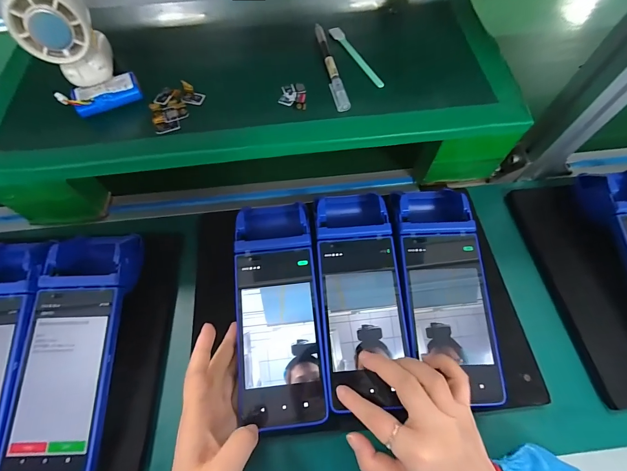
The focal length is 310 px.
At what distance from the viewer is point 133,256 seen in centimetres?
33.0

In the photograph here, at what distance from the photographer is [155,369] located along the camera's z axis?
0.314 meters

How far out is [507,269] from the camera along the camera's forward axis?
1.299ft

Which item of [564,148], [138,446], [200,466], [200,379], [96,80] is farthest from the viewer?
[564,148]

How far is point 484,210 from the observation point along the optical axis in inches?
16.72

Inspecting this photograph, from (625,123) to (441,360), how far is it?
5.184 ft

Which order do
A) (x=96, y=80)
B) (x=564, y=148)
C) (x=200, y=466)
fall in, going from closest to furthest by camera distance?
(x=200, y=466)
(x=96, y=80)
(x=564, y=148)

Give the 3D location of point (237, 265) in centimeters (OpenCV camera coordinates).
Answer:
(-7.7, 3.1, 31.1)

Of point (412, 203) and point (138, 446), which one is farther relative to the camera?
point (412, 203)

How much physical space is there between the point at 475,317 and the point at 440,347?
0.047 m

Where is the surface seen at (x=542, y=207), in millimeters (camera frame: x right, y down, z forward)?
(280, -34, 376)

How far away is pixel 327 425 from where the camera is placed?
0.964 ft

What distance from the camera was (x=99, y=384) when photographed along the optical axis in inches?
11.05

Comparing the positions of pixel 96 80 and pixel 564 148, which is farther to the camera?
pixel 564 148

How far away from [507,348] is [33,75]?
23.91 inches

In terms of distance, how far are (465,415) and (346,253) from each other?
0.551 feet

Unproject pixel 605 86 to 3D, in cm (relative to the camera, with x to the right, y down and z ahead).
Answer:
(26.8, -13.7, 28.3)

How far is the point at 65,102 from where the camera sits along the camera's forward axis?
308 millimetres

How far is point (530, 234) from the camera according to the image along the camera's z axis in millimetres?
370

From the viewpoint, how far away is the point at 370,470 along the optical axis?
0.241m

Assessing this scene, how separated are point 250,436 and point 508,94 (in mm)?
415

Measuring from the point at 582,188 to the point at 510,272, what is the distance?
0.125 m

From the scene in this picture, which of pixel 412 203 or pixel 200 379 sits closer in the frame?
pixel 200 379
